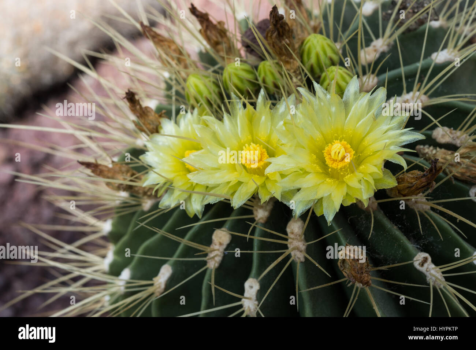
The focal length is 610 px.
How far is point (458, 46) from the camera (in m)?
0.248
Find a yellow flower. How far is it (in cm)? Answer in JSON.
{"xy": [339, 149], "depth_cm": 20.9}
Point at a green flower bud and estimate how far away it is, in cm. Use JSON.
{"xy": [318, 54], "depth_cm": 24.4}
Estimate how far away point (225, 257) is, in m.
0.244
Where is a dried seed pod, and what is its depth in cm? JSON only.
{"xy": [119, 176], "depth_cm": 27.7}
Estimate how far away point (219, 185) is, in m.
0.224
